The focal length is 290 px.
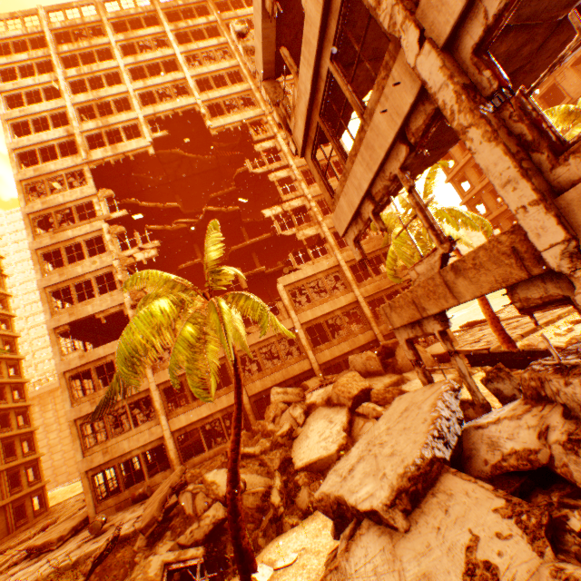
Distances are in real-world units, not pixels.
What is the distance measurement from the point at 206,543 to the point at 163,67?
33.8 metres

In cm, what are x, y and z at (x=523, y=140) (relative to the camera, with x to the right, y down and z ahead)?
(263, -169, 328)

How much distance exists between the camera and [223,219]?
2709 centimetres

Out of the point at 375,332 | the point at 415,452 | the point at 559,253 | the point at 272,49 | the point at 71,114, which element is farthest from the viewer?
the point at 71,114

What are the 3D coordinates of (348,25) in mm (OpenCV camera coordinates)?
(1237, -5679, 6234)

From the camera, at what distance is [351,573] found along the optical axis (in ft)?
12.4

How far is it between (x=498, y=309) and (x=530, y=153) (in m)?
41.4

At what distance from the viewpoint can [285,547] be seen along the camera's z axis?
7109 mm

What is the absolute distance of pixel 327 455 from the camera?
413 inches

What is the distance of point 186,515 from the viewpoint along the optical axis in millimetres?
10633

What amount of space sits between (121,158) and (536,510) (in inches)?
1133

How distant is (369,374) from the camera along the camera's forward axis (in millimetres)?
15109

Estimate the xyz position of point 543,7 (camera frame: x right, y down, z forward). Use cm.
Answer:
(335, -375, 385)

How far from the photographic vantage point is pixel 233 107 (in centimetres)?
2722

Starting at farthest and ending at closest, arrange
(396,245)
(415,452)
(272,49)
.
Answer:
(396,245) → (272,49) → (415,452)

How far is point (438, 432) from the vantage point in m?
4.59

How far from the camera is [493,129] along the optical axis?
337cm

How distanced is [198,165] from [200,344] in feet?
76.4

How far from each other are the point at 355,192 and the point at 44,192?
28.0 m

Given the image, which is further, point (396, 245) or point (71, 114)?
point (71, 114)

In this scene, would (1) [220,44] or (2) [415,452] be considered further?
(1) [220,44]

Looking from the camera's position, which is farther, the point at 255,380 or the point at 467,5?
the point at 255,380

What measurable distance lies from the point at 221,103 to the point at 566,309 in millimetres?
29118
